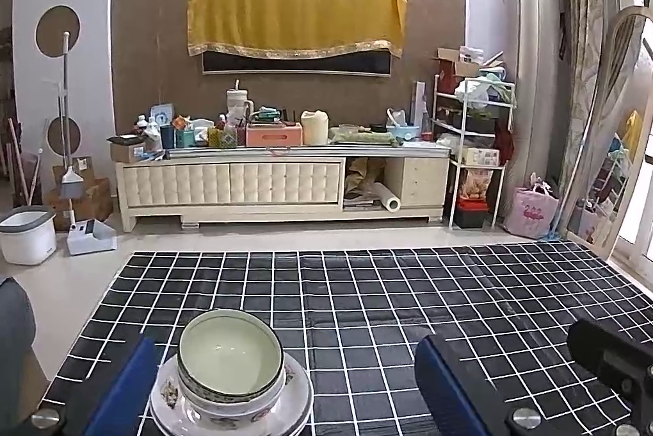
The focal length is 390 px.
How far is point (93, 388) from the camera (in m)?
0.092
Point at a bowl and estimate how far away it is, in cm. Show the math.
Position in the image: (229, 353)
Opposite edges: (177, 356), (283, 356)
Span in the image = 283 - 177 = 106 px
Real span: about 10.2 cm
Depth = focal length * real span / span in the image = 390 * 10.2 / 106 = 37.5 cm
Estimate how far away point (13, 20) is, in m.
1.697
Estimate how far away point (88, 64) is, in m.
1.884
